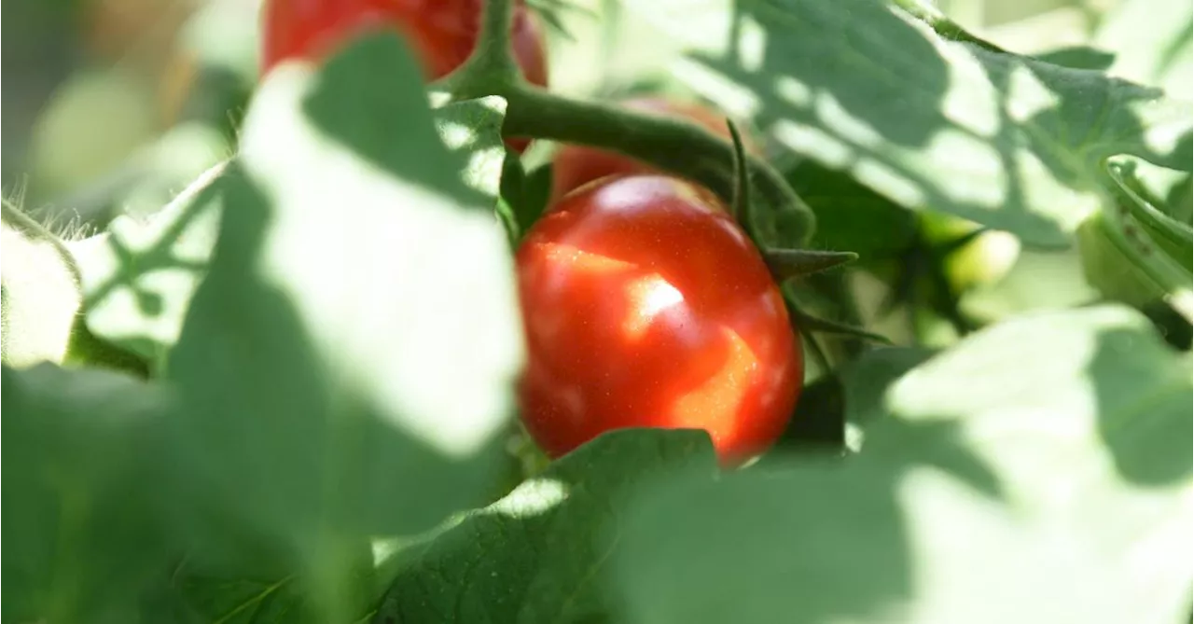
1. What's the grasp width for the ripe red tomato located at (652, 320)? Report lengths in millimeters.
Something like 29 mm.
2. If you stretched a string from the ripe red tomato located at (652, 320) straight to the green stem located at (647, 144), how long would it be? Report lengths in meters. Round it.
It comes to 0.03 m.
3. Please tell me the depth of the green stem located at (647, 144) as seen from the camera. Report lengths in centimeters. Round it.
19 cm.
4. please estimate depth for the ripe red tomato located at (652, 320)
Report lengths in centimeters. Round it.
17 cm from the camera.
